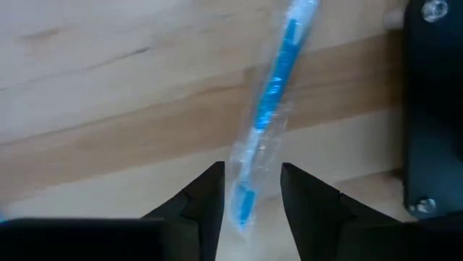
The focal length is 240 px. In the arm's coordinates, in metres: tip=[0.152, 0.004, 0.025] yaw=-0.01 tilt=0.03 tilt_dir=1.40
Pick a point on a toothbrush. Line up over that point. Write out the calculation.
Toothbrush: pixel (264, 113)
Spot straight below the gripper: (248, 141)
Offset right in the image: about 0.009 m
Offset up in the image: about 0.018 m
Image right, in the arm's axes = (cos(yaw), sin(yaw)) = (cos(-0.01), sin(-0.01)) = (1.000, -0.010)
Image up, in the arm's axes = (-sin(yaw), cos(yaw)) = (0.010, 1.000)
Move = offset right * image right + offset up * image up = 0.009 * (1.000, -0.010) + 0.018 * (0.010, 1.000) = (0.009, 0.018) m
New position = tip + move = (0.152, 0.004) + (0.009, 0.018) = (0.161, 0.022) m
Length of the move = sqrt(0.009^2 + 0.018^2) = 0.02012 m
Already lined up (within 0.02 m)? 0.02012 >= 0.02, so no
